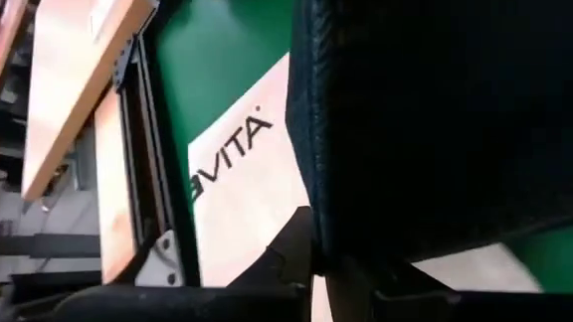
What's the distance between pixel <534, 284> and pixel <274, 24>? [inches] Straight line: 9in.
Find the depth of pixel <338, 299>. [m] It's roughly 0.08m from the lens.
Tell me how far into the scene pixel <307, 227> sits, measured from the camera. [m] Looks like 0.09m.
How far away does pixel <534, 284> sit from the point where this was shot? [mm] Maybe 130mm.
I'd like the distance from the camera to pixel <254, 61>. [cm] Close to 27cm.
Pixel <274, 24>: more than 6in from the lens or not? yes
